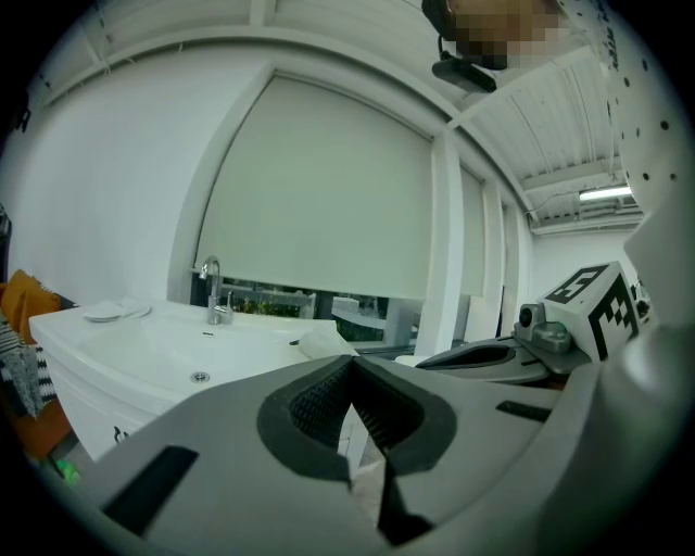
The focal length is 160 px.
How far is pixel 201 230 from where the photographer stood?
2.198 feet

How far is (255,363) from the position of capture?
386 mm

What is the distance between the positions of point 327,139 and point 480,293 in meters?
2.176

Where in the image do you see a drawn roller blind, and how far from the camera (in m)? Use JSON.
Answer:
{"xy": [327, 197], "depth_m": 0.922}

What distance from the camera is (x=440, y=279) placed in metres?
1.165

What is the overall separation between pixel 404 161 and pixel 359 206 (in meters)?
0.652

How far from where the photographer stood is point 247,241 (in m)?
0.766

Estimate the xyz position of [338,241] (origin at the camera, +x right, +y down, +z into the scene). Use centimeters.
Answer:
(-6.3, -20.8, 95.5)

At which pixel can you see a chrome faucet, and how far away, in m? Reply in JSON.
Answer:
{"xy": [214, 297], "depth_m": 0.513}

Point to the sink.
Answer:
(164, 346)

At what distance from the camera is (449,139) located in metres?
1.202

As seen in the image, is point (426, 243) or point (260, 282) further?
point (426, 243)

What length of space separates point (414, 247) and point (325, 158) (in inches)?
34.79

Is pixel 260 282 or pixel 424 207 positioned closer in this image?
pixel 260 282

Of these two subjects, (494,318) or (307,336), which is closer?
(307,336)

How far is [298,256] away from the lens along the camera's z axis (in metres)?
0.869

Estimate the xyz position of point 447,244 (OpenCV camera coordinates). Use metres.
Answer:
(0.766, -0.246, 1.142)

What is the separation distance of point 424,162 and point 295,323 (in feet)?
5.414

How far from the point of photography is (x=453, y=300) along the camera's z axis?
3.787 feet

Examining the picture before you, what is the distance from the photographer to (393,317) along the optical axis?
1570 mm
